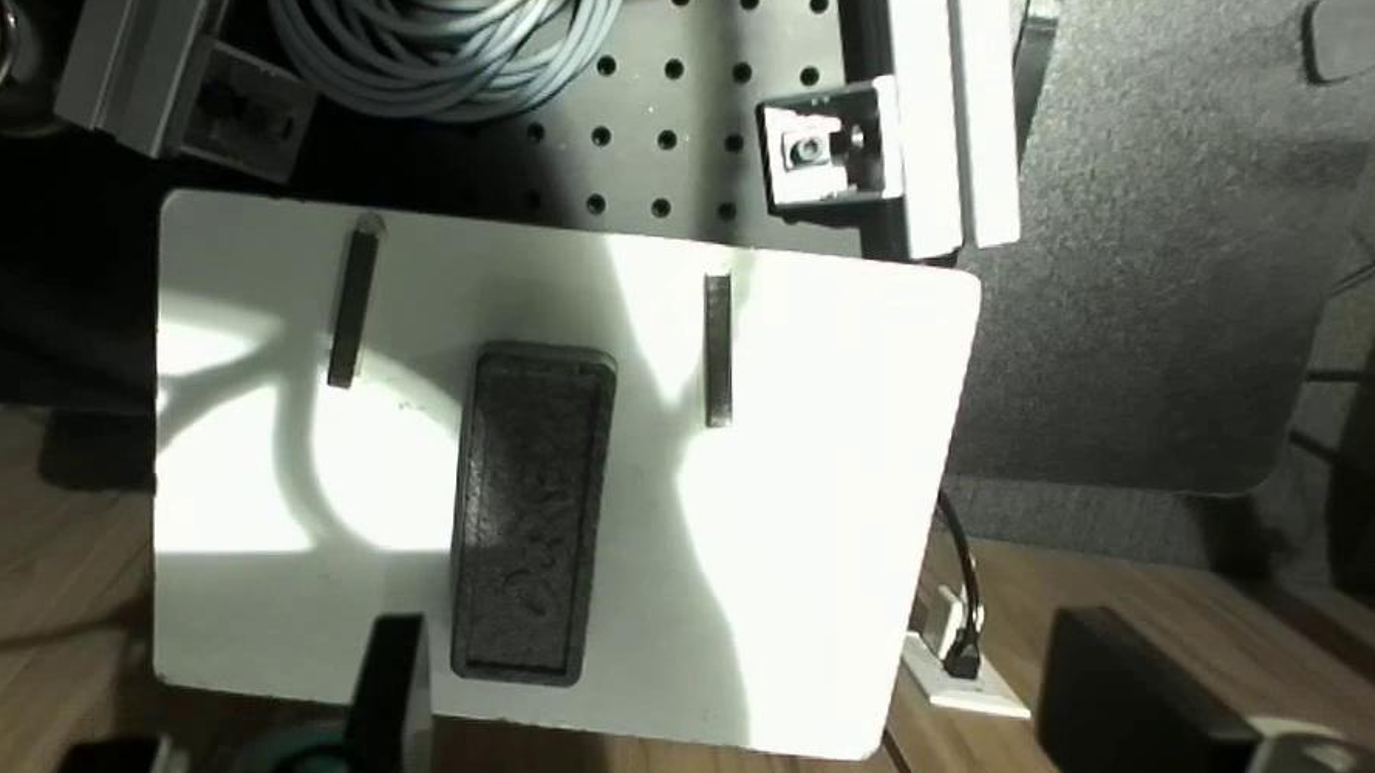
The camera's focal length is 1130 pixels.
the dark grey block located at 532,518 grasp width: 5.5 cm
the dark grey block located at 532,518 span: 13.3 cm
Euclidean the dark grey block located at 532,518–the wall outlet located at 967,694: 66.2 cm
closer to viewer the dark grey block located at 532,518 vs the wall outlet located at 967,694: the dark grey block
